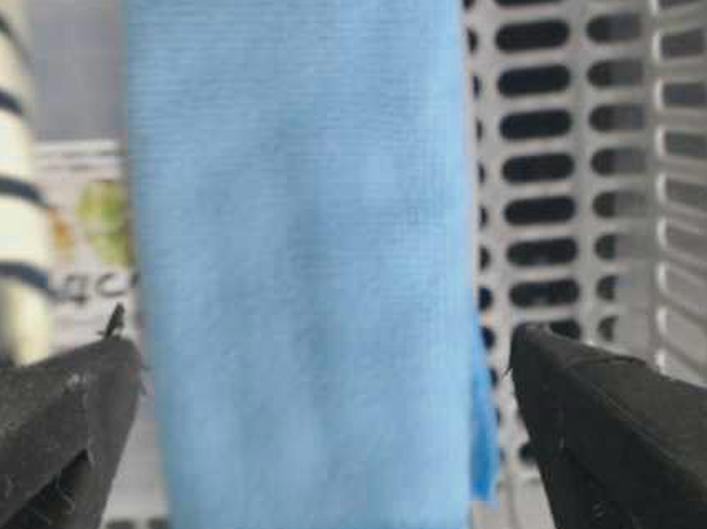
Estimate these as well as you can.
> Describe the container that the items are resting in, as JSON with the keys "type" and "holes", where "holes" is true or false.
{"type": "plastic basket or crate", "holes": true}
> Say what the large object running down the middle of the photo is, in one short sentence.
It is a folded piece of soft, textured fabric, like a cloth or towel.
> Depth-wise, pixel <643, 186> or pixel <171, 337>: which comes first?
pixel <171, 337>
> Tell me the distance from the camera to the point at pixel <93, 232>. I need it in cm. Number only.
24.8
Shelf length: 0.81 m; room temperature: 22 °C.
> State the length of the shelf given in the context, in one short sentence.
The shelf is 0.81 m long.
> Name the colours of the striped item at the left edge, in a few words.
Cream with dark blue stripes
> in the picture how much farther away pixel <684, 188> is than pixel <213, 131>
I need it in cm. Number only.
6.4
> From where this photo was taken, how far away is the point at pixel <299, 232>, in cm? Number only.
23.0
